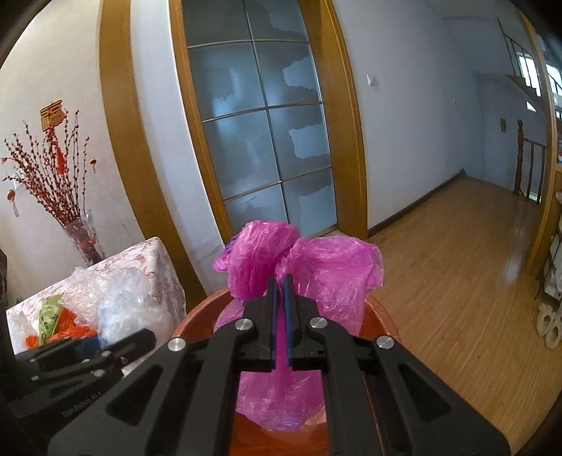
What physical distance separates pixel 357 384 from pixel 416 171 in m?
2.234

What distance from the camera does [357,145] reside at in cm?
127.7

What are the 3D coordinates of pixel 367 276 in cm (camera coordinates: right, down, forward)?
(5.4, 3.0, 12.3)

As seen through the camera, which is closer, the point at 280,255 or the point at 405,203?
the point at 280,255

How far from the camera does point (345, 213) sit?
65.82 inches

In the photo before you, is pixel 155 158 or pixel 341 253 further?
pixel 155 158

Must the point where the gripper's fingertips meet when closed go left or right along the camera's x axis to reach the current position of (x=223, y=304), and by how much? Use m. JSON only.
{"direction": "left", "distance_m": 0.085}

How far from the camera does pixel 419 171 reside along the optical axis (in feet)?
5.800

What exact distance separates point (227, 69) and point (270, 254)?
4.436 ft

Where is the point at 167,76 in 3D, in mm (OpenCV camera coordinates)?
(-491, -670, 676)

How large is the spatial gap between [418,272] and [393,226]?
2.019ft

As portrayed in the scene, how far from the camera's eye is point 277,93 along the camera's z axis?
3.988 feet

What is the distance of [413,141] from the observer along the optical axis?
159.3 centimetres

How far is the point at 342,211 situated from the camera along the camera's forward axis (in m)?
1.690

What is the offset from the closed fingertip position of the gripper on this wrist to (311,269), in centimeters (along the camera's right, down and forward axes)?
(1.9, -1.1, 0.6)

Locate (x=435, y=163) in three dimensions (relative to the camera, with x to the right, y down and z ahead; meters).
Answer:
(1.771, -0.752, 1.905)

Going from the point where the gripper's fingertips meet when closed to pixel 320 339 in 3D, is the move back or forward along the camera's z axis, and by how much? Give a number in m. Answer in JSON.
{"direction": "back", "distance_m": 0.058}

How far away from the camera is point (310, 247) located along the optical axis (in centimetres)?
14.1

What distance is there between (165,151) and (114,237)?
472 millimetres

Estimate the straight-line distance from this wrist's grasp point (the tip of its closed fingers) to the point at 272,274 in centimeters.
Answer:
1.2

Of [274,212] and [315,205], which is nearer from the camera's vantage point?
[274,212]

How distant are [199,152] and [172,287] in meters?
0.649

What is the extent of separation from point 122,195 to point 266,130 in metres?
0.944

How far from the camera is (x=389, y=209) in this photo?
1.696 metres

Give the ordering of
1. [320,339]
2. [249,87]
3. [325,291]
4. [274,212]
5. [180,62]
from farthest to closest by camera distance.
[274,212]
[249,87]
[180,62]
[325,291]
[320,339]

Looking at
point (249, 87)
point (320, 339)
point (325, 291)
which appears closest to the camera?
point (320, 339)

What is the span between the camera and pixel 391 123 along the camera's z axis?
54.50 inches
